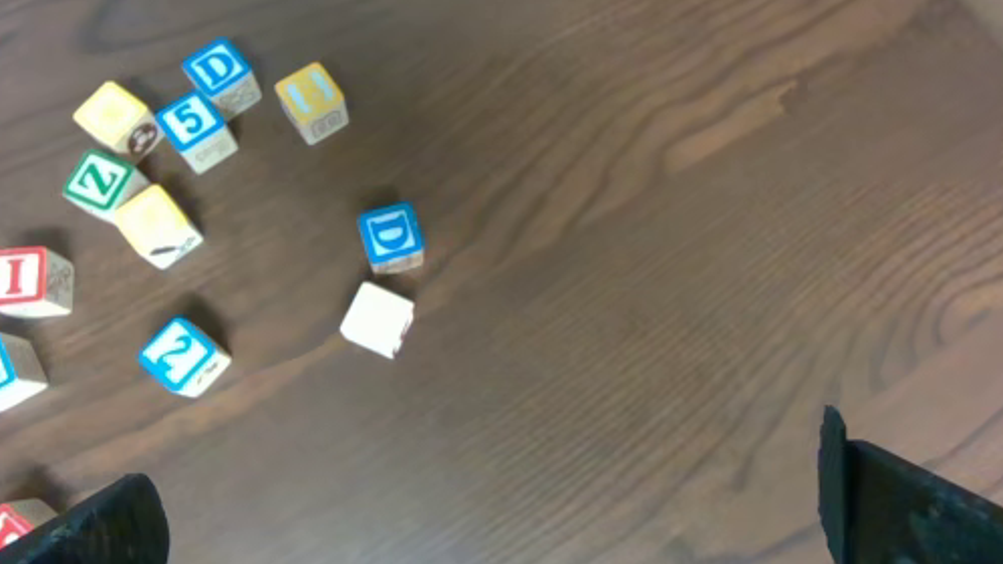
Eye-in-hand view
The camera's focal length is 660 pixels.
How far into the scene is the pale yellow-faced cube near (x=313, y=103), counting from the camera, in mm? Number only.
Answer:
390
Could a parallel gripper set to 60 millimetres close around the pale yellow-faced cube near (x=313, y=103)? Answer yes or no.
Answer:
Yes
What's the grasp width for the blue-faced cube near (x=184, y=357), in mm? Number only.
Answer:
40
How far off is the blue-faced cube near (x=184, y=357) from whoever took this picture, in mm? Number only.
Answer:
343
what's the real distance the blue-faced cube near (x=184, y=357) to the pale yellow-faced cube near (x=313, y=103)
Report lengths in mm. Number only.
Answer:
164
